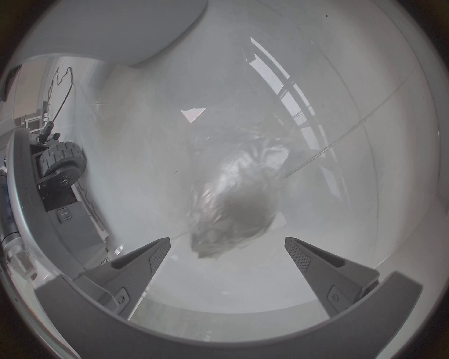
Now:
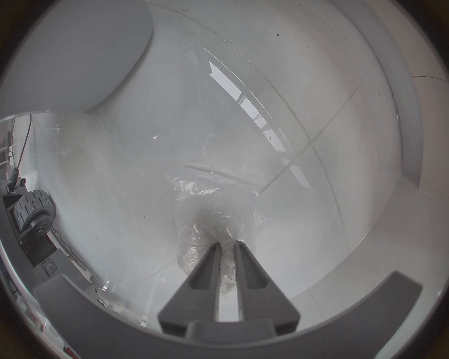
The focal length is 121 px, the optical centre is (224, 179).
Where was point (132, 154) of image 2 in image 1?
[177, 103]
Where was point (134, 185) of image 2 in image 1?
[173, 136]
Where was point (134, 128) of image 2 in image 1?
[183, 79]
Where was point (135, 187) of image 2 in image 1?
[174, 138]
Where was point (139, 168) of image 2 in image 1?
[181, 118]
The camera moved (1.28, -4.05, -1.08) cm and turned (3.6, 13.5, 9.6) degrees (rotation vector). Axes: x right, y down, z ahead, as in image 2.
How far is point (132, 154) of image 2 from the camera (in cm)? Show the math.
In image 1: (177, 103)
Lens distortion: too large to triangulate
Depth by eye ≈ 12.6 cm
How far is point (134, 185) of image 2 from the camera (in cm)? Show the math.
In image 1: (173, 136)
Lens distortion: too large to triangulate
Depth by eye ≈ 13.7 cm
